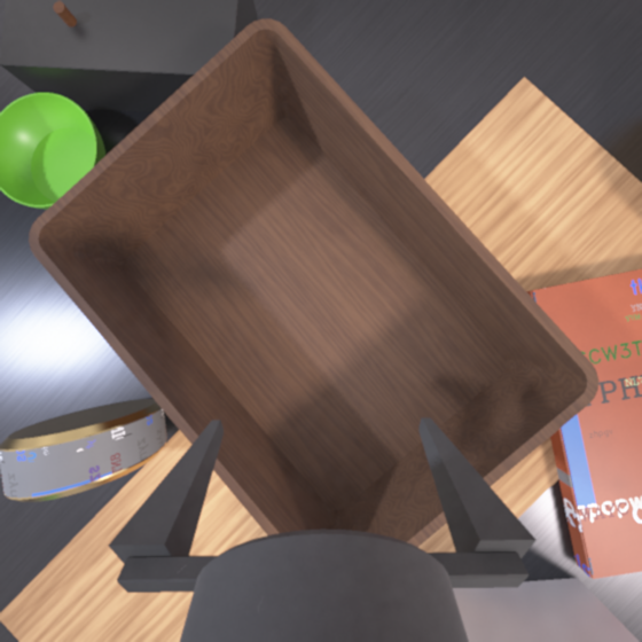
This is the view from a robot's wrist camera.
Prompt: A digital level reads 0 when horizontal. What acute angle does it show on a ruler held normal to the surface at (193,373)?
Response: Approximately 0 degrees

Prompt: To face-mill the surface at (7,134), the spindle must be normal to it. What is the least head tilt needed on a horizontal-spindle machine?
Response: Approximately 20 degrees

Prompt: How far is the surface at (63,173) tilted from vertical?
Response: Approximately 90 degrees

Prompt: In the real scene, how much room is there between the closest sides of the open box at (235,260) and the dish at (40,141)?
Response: Approximately 4.5 centimeters

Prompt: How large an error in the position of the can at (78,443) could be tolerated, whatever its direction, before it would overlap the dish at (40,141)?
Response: Approximately 15.8 centimeters

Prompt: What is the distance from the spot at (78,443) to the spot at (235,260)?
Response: Approximately 15.2 centimeters

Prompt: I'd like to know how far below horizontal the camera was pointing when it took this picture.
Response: Approximately 88 degrees

